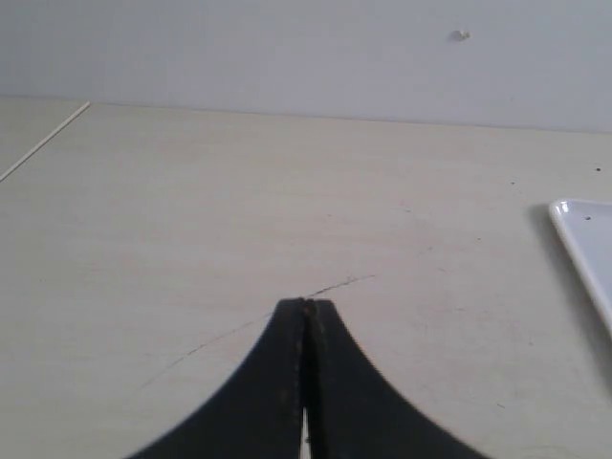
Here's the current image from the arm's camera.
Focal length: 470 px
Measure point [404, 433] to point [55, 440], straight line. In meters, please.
0.292 m
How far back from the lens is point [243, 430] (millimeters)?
64 mm
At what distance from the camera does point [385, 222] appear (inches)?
18.8 in
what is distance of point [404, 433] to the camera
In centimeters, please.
6.4 cm
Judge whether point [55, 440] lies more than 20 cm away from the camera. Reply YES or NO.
YES
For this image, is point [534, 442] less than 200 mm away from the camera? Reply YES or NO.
NO
